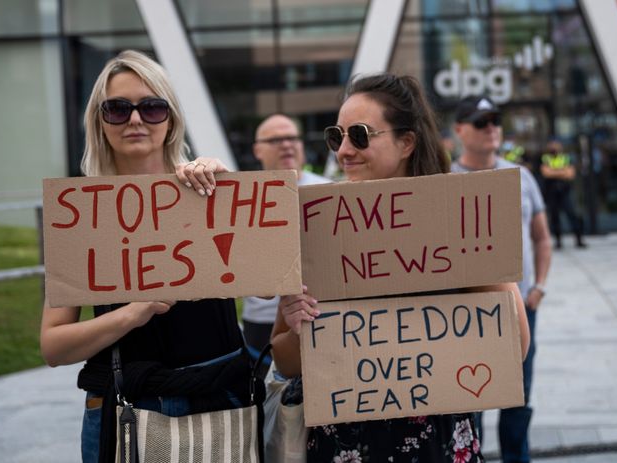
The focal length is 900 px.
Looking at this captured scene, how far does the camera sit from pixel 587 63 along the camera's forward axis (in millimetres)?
16506

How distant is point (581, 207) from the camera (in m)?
16.6

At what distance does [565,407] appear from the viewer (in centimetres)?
591

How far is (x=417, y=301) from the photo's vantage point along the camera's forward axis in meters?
2.26

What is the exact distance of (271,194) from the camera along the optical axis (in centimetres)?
212

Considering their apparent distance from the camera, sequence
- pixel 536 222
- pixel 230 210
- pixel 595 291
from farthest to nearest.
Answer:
pixel 595 291
pixel 536 222
pixel 230 210

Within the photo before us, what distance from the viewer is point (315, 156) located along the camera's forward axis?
16892 millimetres

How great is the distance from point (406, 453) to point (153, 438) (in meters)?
0.65

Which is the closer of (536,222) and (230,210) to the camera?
(230,210)

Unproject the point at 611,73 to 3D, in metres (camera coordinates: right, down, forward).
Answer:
(5.48, -2.86, 16.34)

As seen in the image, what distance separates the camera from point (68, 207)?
2.10m

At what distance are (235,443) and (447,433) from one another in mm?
562

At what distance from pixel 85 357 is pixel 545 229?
10.2ft

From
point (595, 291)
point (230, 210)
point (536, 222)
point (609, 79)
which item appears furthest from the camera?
point (609, 79)

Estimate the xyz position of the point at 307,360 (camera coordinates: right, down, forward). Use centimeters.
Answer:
(0, 32, 223)

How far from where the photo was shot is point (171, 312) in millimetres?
2331

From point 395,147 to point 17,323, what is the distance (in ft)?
23.9

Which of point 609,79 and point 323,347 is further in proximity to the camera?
point 609,79

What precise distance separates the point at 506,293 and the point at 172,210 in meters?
0.86

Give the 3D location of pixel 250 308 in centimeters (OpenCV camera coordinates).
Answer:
(-28, 38, 442)

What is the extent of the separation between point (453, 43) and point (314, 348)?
15.1 metres

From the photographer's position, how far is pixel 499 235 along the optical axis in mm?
2263

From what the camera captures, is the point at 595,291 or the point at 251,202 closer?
the point at 251,202
